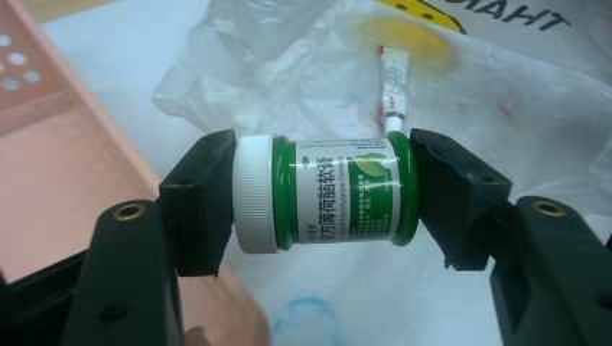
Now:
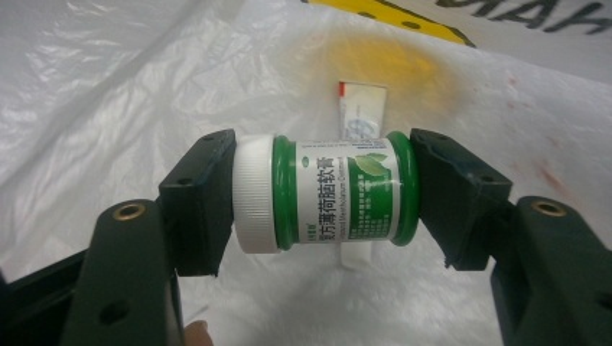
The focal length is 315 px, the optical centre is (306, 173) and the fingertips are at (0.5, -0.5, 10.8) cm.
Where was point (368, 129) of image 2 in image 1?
[400, 73]
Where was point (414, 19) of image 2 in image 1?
[430, 10]
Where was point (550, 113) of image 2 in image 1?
[512, 76]
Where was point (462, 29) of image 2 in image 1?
[458, 18]
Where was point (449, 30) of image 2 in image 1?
[450, 20]
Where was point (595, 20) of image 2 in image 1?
[527, 16]
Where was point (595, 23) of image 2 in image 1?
[527, 18]
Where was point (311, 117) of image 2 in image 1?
[361, 64]
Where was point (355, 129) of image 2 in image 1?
[392, 71]
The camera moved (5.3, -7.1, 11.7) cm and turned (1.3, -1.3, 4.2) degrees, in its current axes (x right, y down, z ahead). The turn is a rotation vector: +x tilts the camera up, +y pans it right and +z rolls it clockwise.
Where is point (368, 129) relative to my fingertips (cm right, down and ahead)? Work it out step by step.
Same point in image 1: (400, 73)
Lens distortion: small
With the camera's turn undone = (400, 73) rotated by (-1.3, 1.3, -4.2) degrees = (400, 73)
Shift in y = 73 − 129 = -56 px
Pixels from centre = 73 − 173 = -100 px
Depth = (focal length × move down − pixels from centre × move ahead) / shift = (315 × (-7.1) − (-100) × 11.7) / (-56) = (-2236.5 − (-1170)) / (-56) = -1066.5 / (-56) = 19.0 cm
Right of the camera = (x − centre x) × depth / focal length = (368 − 306) × 19.0 / 315 = 3.7 cm
Down from the camera = (y − centre y) × depth / focal length = (129 − 173) × 19.0 / 315 = -2.7 cm
Offset = (right, down, depth) − fingertips = (3.7, -2.7, 19.0) − (0.5, -0.5, 10.8) = (3.2, -2.2, 8.2) cm
Between the fingers? no
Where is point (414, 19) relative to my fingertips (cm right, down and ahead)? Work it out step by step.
Same point in image 1: (430, 10)
Lens distortion: small, but the point shifts too little to triangulate reliably
Depth by eye ≈ 16.8 cm
Right of the camera ≈ 5.9 cm
Down from the camera ≈ -8.3 cm
Offset = (right, down, depth) − fingertips = (5.9, -8.3, 16.8) − (0.5, -0.5, 10.8) = (5.4, -7.8, 6.0) cm
Between the fingers? no
